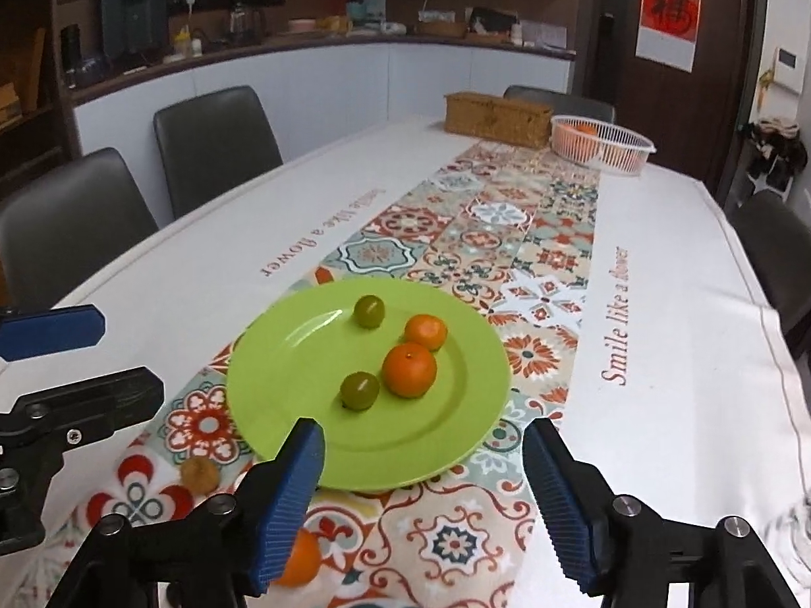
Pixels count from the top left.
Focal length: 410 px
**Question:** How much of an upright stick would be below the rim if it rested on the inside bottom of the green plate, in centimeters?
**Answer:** 1.6 centimetres

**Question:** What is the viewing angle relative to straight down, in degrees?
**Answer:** 52 degrees

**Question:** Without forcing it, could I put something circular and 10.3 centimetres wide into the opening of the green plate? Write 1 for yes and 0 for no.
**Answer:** 1

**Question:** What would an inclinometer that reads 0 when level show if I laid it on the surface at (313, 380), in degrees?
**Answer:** 2 degrees

